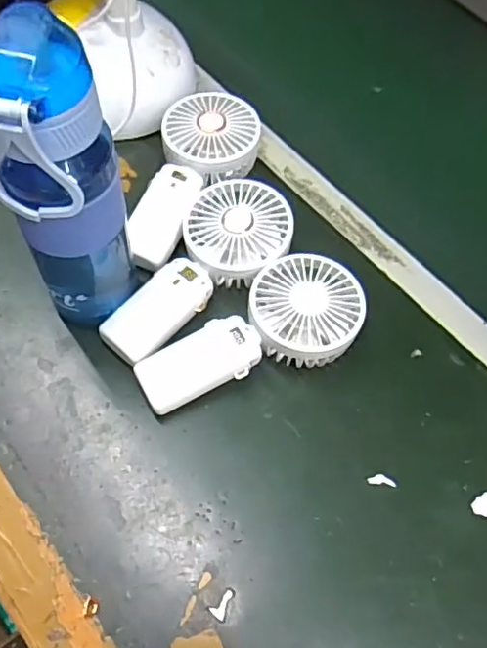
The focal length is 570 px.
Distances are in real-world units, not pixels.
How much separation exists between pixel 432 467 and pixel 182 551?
0.644ft

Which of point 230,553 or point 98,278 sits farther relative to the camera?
point 98,278

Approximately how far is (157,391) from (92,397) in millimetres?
57

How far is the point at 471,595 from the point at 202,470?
8.10 inches

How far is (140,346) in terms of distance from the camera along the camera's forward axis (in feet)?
1.434

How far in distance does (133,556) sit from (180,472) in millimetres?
69

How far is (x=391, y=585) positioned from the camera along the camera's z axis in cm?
38.2

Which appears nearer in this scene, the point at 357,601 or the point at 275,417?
the point at 357,601

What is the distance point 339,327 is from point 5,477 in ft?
0.895

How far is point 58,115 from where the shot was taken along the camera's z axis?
1.010 ft

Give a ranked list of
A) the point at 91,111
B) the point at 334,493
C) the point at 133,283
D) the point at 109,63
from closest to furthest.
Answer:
the point at 91,111
the point at 334,493
the point at 133,283
the point at 109,63

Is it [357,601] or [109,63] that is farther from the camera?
[109,63]

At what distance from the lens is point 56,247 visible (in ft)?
1.322

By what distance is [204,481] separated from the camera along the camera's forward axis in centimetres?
41.0

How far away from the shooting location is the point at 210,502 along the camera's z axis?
1.318 feet

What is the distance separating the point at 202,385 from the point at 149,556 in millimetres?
130

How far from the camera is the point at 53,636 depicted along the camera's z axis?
1.129 ft

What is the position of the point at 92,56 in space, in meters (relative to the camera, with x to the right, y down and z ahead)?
(-0.137, -0.237, 0.541)

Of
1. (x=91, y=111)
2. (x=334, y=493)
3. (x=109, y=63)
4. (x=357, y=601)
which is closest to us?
(x=91, y=111)

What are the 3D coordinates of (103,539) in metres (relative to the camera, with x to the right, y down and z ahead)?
(-0.099, 0.151, 0.381)

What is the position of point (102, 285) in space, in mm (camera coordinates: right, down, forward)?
(-109, -28, 442)

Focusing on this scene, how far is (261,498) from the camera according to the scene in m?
0.406

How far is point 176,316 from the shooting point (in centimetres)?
45.2
